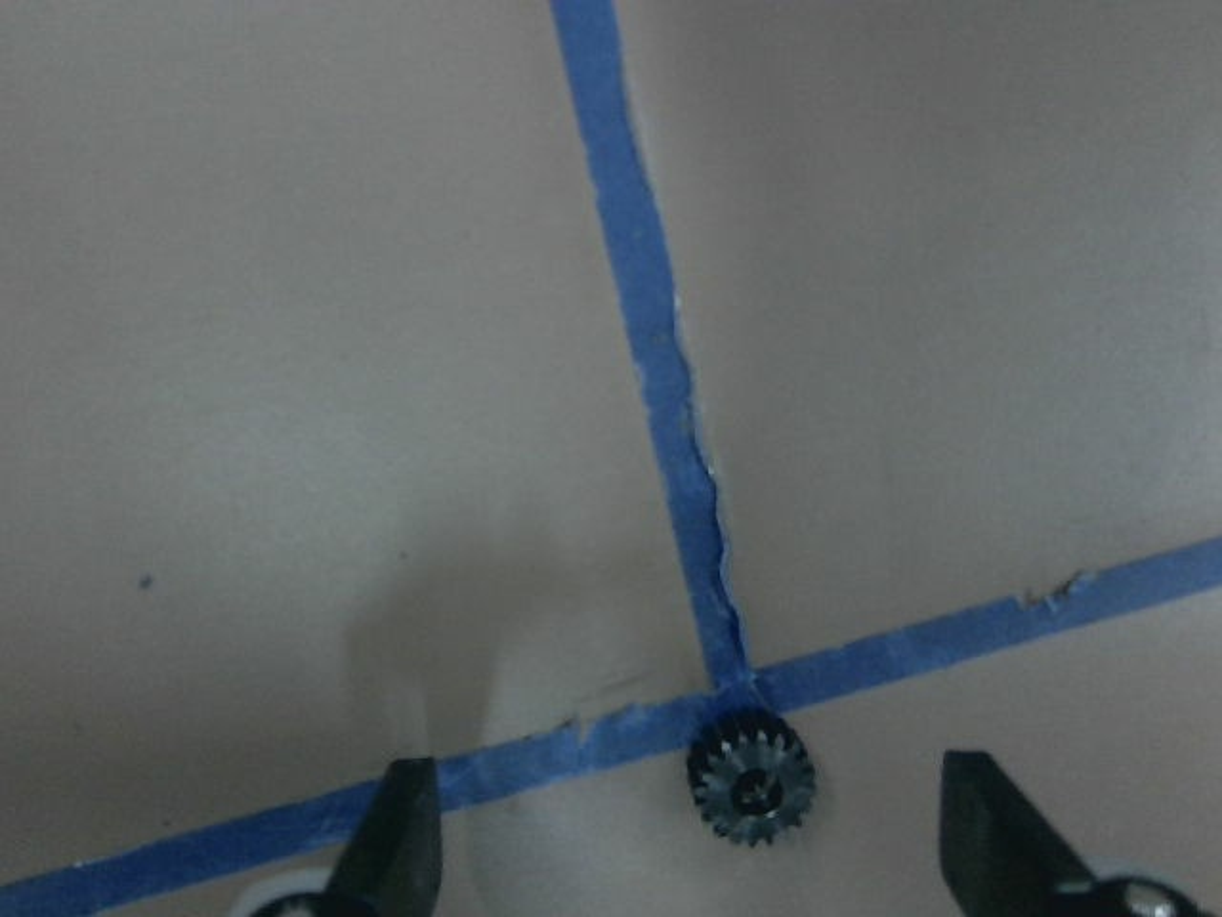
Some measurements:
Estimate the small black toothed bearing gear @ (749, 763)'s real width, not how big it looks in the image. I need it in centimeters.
2 centimeters
